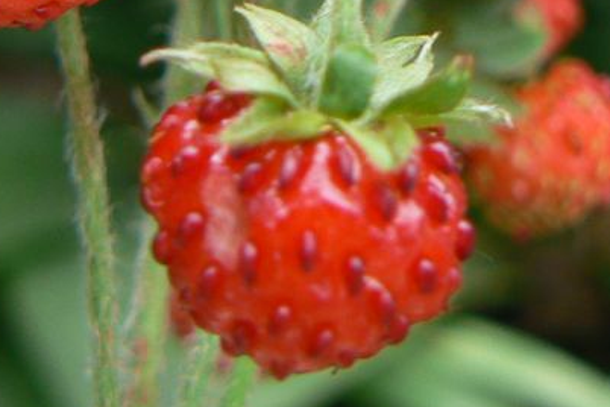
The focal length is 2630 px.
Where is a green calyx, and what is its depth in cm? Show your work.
Position in the image: (339, 85)
Edge pixels: (149, 56), (503, 114)
Apparent size = √((503 - 149)² + (114 - 56)²) = 359 px
True size ≈ 1.4 cm
Distance = focal length × true size / apparent size = 2630 × 1.4 / 359 = 10.3 cm
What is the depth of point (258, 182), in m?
0.10
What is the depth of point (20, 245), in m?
0.23
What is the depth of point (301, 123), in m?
0.10
